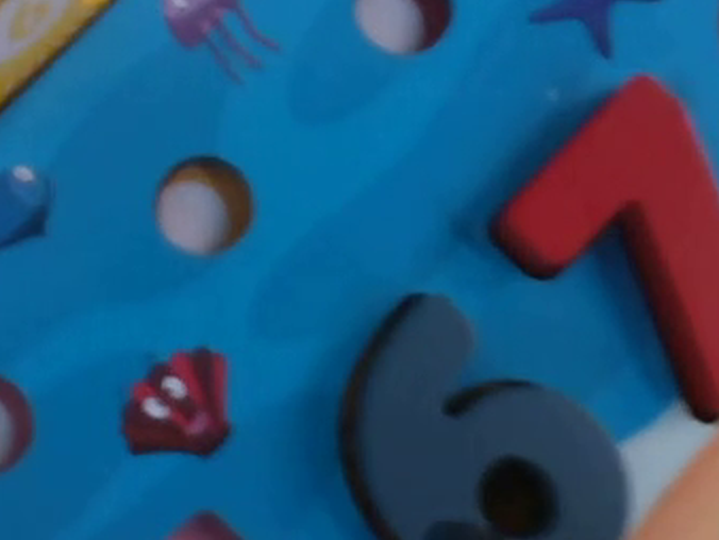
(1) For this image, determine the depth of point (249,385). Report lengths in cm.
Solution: Point (249,385) sits about 17.6 cm away.
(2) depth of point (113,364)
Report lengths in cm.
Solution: It's about 17.5 cm away.
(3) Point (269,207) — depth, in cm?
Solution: Around 17.9 cm.
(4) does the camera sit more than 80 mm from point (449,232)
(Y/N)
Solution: Y
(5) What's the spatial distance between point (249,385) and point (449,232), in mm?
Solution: About 35 mm, straight-line.
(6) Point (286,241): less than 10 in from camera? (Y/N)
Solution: Y
